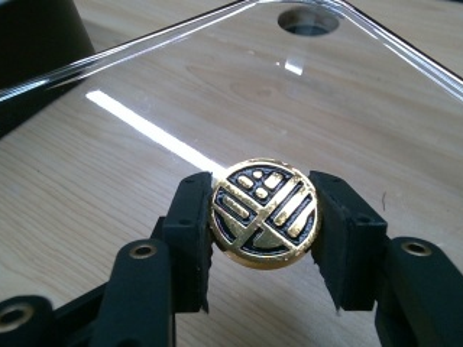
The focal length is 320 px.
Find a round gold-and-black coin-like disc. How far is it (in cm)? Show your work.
Location: (264, 206)
Opposite edges: (264, 159), (264, 268)
Size in pixels = 268 − 159 = 109 px
Actual size ≈ 3.1 cm
Distance = focal length × actual size ÷ size in pixels = 320 × 3.1 ÷ 109 = 9.1 cm
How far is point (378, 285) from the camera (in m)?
0.072
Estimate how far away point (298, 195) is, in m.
0.087
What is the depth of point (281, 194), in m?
0.087
